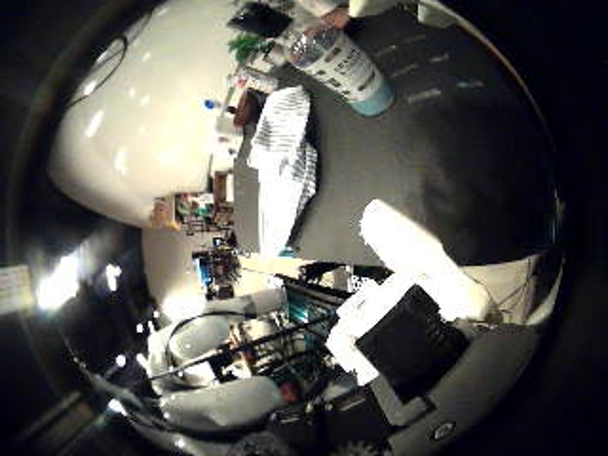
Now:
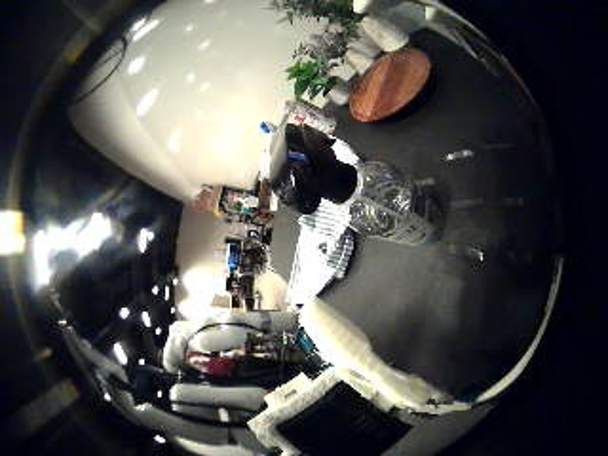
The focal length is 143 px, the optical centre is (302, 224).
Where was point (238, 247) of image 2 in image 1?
[207, 259]
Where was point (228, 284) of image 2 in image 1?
[208, 299]
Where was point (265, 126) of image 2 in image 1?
[209, 103]
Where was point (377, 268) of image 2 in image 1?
[348, 159]
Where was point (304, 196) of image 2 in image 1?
moved
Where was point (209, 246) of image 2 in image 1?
[179, 269]
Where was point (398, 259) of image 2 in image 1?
[365, 136]
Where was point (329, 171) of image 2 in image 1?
moved
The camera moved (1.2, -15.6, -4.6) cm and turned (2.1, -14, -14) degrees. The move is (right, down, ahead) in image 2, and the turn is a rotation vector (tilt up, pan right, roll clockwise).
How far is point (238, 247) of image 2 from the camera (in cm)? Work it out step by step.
Match in image 1: (207, 259)
Lens distortion: too large to triangulate
Estimated depth: about 498.9 cm
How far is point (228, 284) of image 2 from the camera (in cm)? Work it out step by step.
Match in image 1: (208, 299)
Lens distortion: too large to triangulate
Estimated depth: about 505.4 cm
